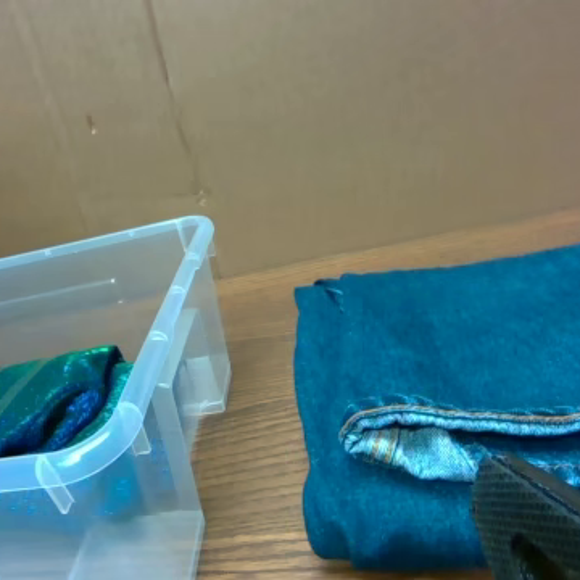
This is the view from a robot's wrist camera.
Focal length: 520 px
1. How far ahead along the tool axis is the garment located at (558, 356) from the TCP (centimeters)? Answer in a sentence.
The axial distance from the jaws to the garment located at (558, 356) is 18.6 cm.
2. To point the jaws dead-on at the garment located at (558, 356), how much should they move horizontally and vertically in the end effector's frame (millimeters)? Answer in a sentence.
In the gripper's own frame, pointing the fingers straight at the garment located at (558, 356) calls for a shift of 189 mm right and 90 mm down.
